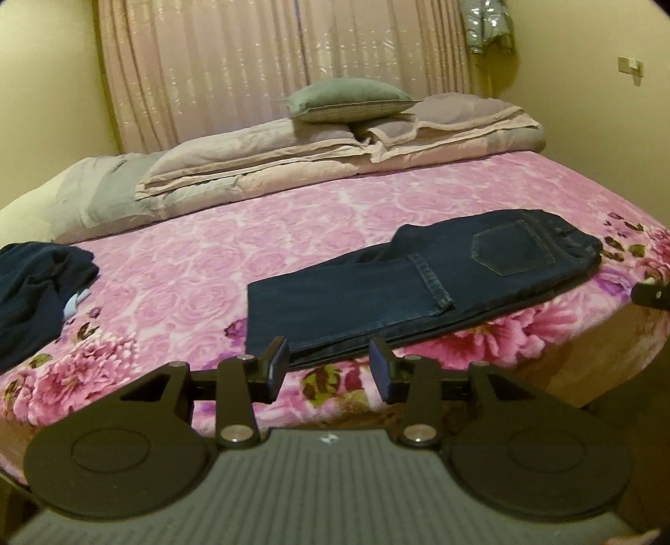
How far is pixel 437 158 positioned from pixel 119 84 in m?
1.78

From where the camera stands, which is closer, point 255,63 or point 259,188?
point 259,188

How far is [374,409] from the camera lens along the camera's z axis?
312 millimetres

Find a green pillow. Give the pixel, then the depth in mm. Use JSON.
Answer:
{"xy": [347, 100], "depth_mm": 867}

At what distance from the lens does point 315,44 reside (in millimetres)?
1615

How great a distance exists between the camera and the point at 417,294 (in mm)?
419

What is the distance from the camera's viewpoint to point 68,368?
39.4cm

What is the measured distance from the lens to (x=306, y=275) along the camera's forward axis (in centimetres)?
48.4

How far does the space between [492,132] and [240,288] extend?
98.8cm

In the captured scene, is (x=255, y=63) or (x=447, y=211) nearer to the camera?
(x=447, y=211)

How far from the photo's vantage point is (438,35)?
1.60 metres

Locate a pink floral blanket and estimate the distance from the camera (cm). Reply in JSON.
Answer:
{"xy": [218, 251], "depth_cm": 66.9}

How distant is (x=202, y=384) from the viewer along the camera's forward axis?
86mm

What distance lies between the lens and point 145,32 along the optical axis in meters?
1.21

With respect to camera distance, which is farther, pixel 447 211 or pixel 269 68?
pixel 269 68

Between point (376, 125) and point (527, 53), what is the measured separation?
63.04 inches

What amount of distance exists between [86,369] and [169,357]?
179 mm

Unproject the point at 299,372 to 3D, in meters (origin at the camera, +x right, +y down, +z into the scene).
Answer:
(-0.036, 0.122, 0.364)

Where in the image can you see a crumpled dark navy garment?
(34, 289)

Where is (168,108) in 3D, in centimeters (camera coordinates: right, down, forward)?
(-100.0, -101.1, 158.4)
